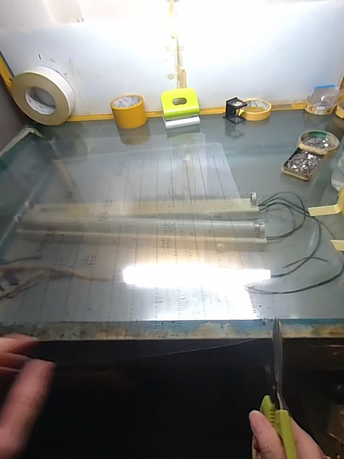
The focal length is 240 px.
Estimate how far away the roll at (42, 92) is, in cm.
67.6
